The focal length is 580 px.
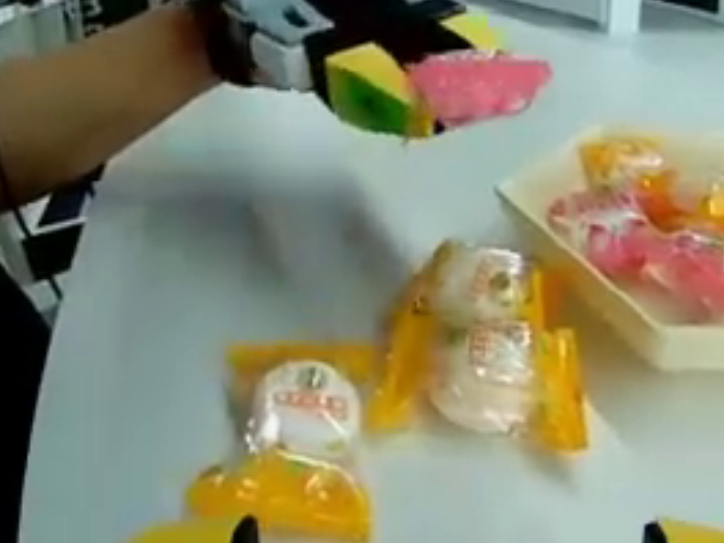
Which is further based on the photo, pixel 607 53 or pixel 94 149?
pixel 607 53

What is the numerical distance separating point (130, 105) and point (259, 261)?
139 millimetres

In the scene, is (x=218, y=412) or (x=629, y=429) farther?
(x=218, y=412)

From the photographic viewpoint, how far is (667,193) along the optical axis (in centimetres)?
22.9

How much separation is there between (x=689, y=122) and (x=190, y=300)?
0.40 meters

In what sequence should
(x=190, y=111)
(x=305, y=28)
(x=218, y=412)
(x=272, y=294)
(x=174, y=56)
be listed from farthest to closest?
(x=190, y=111) → (x=174, y=56) → (x=272, y=294) → (x=305, y=28) → (x=218, y=412)

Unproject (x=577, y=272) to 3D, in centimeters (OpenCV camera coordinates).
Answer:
(7.9, 0.1, 20.2)

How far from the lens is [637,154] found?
11.02 inches

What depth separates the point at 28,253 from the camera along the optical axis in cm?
52.2

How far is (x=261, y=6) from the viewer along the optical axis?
0.24m

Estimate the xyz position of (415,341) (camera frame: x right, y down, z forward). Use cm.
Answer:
(1.8, 2.3, 19.3)

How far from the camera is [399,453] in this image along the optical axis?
0.17 meters

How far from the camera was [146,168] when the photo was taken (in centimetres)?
40.0

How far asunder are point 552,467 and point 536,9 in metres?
0.98

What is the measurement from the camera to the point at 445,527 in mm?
148

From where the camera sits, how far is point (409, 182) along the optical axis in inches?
13.26

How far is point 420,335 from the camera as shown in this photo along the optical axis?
0.19 m

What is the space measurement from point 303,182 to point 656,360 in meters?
0.24

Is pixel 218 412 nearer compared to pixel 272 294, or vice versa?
pixel 218 412

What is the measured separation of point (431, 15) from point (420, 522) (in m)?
0.19

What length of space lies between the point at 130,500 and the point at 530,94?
182 mm

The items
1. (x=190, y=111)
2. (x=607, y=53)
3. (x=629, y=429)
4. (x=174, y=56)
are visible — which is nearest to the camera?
(x=629, y=429)

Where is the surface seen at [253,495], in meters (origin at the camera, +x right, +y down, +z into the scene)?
(-0.031, 0.062, 0.151)
